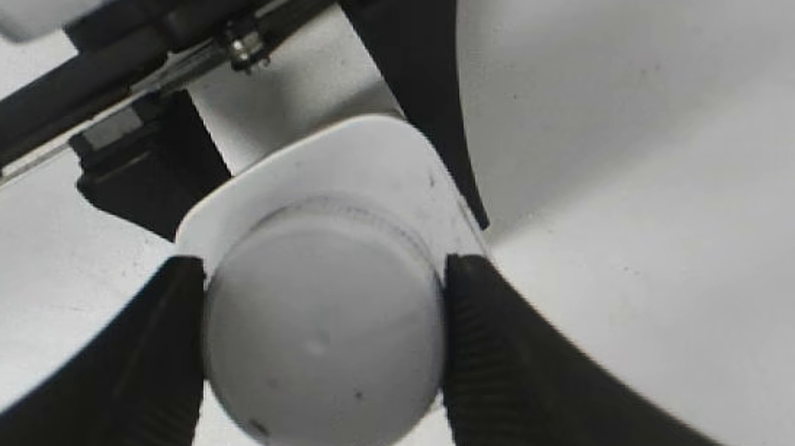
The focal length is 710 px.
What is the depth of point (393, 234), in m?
0.11
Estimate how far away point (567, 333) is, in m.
0.22
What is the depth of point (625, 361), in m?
0.22
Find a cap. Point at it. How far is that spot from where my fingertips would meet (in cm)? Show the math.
Where the fingertips would meet: at (326, 309), depth ~ 12.1 cm
Cap: at (321, 352), depth ~ 10.3 cm
Ahead = object depth - fingertip depth = 10.3 - 12.1 = -1.8 cm
Right of the fingertips ~ 0.0 cm
Down from the fingertips ~ 0.2 cm
Straight-line distance = sqrt(ahead**2 + right**2 + down**2) = sqrt((-1.8)**2 + 0.0**2 + 0.2**2) = 1.8 cm
